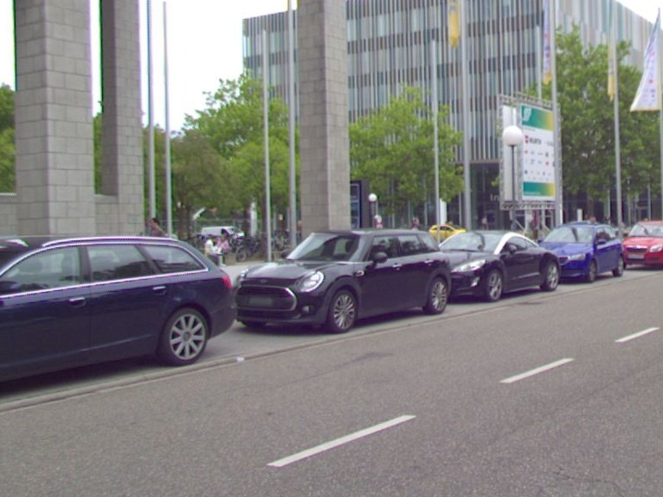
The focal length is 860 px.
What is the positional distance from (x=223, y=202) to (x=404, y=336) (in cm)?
2938

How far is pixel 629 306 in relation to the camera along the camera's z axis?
15.1 m

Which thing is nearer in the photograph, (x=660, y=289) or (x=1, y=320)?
(x=1, y=320)

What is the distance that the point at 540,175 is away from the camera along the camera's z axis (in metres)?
27.7

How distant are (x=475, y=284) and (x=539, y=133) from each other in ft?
42.8

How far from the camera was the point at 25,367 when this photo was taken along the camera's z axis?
878 cm

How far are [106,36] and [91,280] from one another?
10.1 metres

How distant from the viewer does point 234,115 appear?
6168cm

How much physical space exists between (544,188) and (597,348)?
18873 mm

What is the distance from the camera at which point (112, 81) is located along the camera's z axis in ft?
62.7

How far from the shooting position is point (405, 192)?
54420 millimetres

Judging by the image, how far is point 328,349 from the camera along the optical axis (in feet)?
37.4

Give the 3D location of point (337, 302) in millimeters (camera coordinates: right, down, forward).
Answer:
(130, 746, 12413)

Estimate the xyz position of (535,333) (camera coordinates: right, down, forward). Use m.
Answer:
(2.88, 1.18, 11.88)

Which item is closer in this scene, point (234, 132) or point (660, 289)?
point (660, 289)

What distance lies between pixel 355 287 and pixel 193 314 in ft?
10.1

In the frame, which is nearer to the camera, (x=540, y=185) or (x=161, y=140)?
(x=540, y=185)

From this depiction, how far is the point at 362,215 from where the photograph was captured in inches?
875

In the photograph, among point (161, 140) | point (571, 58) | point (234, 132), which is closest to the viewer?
point (161, 140)

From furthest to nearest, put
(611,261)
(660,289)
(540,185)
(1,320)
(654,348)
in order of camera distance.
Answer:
(540,185) → (611,261) → (660,289) → (654,348) → (1,320)

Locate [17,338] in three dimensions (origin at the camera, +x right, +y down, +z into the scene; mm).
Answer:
(-2804, 788, 8692)

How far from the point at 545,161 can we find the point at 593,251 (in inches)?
302

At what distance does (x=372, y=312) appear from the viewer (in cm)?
1307
